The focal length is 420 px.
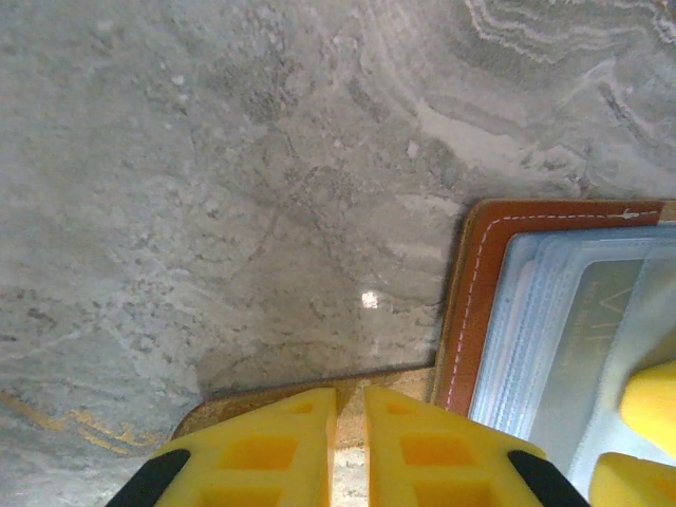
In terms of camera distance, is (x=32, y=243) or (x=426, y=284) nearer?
(x=32, y=243)

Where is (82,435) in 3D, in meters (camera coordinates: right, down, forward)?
(-0.049, 0.034, 0.077)

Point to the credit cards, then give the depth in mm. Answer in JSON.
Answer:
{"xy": [596, 338], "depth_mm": 99}

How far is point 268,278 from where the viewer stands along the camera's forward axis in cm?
7.7

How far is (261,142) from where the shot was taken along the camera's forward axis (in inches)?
2.66

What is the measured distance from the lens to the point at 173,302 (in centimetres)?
7.3

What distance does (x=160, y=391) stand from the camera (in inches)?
3.10

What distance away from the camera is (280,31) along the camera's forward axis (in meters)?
0.062

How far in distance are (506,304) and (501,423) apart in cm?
3.3

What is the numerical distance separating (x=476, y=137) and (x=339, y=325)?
0.047 metres

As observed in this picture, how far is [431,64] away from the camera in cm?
7.2

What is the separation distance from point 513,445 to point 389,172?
5.0cm

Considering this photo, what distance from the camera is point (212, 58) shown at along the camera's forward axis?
61mm

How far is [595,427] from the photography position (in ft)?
0.366

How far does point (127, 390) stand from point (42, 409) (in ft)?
0.045

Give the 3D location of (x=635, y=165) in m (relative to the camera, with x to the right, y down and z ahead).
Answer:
(0.070, -0.021, 0.099)
